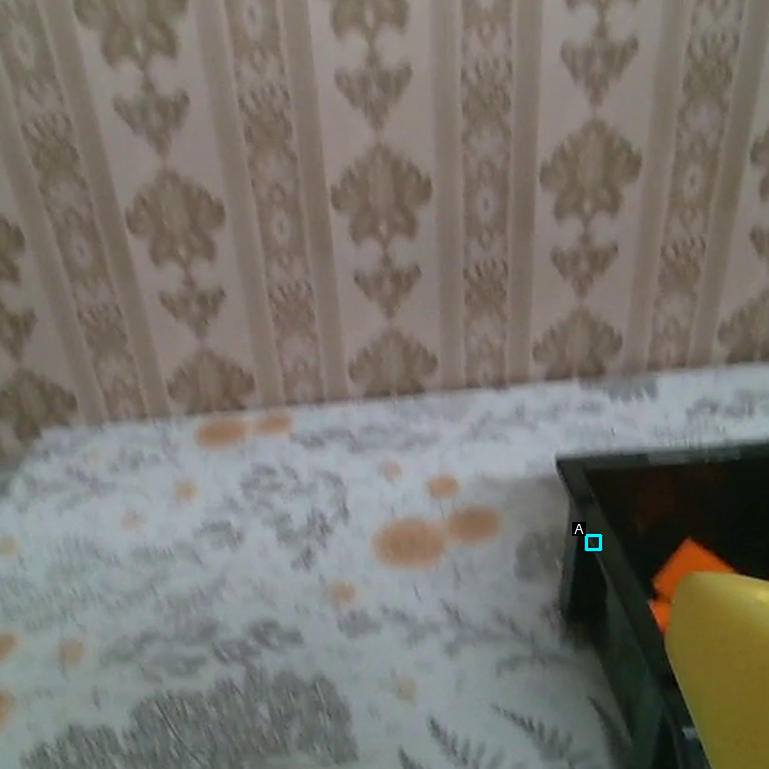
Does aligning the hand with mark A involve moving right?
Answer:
Yes
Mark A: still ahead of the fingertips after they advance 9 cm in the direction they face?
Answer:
Yes
